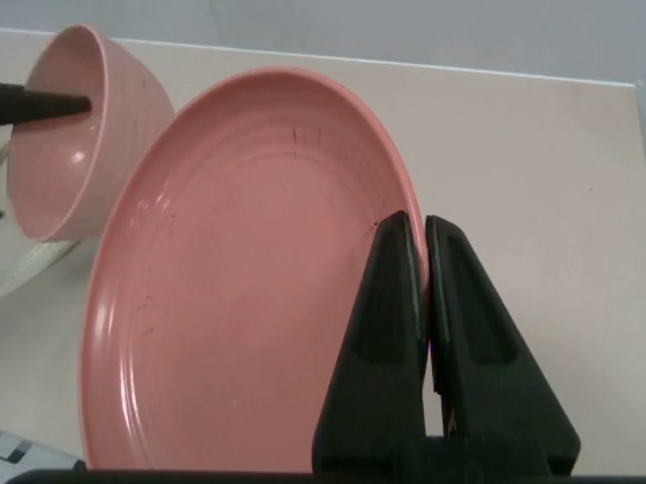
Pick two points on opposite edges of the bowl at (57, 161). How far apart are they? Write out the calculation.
Physical span ≈ 15.1 cm
Edges: (17, 224), (129, 52)
Span in the image = √((129 − 17)² + (224 − 52)²) = 205 px
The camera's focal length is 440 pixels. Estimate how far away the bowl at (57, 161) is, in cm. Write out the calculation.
Distance from the camera = focal length × physical span / span in the image = 440 × 15.1 / 205 = 32.4 cm
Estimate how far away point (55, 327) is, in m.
0.382
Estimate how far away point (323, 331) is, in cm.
15.2
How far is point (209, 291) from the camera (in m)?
0.188
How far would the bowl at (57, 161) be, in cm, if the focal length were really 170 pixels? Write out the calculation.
Distance from the camera = focal length × physical span / span in the image = 170 × 15.1 / 205 = 12.5 cm
